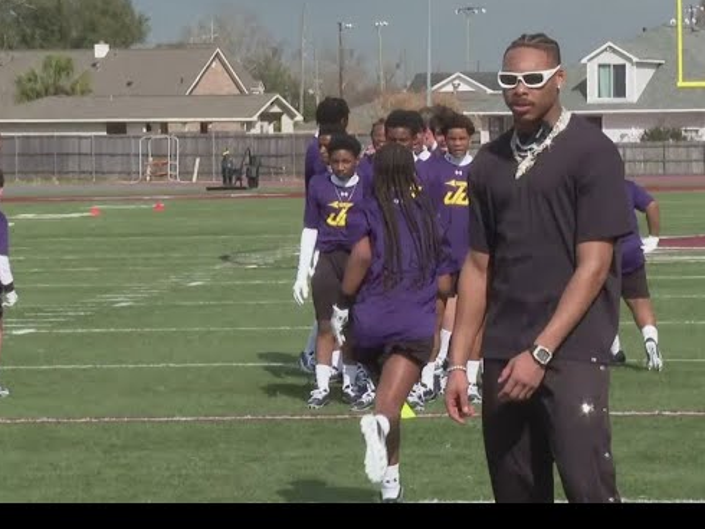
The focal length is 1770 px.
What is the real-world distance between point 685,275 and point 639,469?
12160mm

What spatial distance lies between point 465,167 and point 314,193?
1.16 metres

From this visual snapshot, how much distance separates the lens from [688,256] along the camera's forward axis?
24207mm

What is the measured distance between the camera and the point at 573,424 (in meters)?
6.28

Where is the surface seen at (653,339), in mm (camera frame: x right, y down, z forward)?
(2285, 573, 13424)

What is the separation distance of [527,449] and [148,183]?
61.0 metres

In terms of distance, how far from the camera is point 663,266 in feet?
74.4

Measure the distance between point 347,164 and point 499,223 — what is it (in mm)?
5393

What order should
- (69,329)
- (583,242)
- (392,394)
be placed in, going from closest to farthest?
(583,242), (392,394), (69,329)

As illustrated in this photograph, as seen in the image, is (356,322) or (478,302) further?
(356,322)

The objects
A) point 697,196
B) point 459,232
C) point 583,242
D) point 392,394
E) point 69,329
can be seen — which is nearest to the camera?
point 583,242

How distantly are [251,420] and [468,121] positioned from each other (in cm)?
266

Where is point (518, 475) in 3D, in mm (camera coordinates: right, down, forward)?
(605, 767, 6457)

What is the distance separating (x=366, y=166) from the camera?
1241cm

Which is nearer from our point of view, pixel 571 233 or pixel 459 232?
pixel 571 233

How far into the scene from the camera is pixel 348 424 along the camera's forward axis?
11343 mm

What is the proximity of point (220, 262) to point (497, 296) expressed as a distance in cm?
1862

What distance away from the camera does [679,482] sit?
9.20 m

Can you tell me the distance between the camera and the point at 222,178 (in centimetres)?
6406

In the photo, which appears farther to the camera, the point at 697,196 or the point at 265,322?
the point at 697,196

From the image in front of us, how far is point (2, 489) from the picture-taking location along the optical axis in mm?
9391

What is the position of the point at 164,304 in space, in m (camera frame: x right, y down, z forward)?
(-2.05, 0.43, 19.40)

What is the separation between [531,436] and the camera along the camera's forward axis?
21.2 feet
